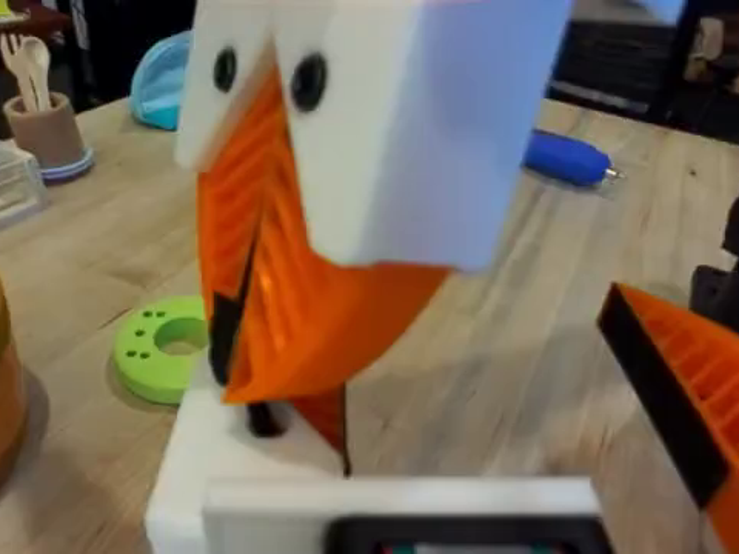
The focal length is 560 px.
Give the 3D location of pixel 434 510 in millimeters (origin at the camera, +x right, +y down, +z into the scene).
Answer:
(9, 34, 81)

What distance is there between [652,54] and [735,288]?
1.36 metres

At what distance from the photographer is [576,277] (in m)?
0.51

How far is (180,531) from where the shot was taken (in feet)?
0.31

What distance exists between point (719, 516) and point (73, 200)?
21.63 inches

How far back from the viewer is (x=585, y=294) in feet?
1.61

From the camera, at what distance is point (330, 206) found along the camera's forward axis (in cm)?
10.5

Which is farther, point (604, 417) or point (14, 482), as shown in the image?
point (604, 417)

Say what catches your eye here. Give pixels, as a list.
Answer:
- white angular plastic holder (197, 477)
- small orange ribbed plastic wedge (321, 416)

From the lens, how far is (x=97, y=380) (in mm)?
353

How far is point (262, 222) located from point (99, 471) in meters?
0.24

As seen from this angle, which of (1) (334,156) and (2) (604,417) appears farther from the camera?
(2) (604,417)

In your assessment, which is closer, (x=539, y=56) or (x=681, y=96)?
(x=539, y=56)

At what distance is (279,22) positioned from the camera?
12.2cm

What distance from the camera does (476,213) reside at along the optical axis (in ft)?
0.36

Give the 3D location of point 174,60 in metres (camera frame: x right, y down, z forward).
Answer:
(-0.227, -0.252, 0.645)

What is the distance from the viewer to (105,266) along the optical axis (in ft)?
1.46

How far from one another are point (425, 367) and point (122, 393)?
0.667 ft
